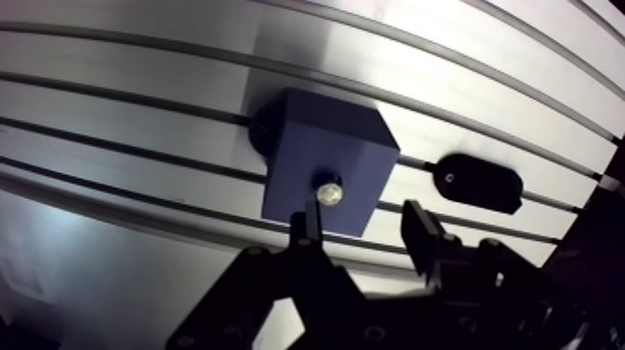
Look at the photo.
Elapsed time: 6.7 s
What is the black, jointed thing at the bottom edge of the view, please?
A robot gripper
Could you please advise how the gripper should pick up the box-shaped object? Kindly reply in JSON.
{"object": "box-shaped object", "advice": "Open the jaws wide enough, line them up with two opposite sides, close gently and check that the grip is secure before lifting. Avoid knocking the part that sticks out of its face."}
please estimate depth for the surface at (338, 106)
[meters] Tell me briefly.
About 0.26 m.
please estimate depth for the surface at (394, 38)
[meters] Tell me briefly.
Close to 0.25 m.
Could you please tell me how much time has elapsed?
6.7 s
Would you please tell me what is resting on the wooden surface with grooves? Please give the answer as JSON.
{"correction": "The grooved surface looks like metal, not wood.", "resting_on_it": ["a dark blue or purple box-shaped block", "a small black object with rounded ends"]}
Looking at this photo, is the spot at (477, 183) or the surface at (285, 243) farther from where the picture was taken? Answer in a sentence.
The surface at (285, 243) is further.
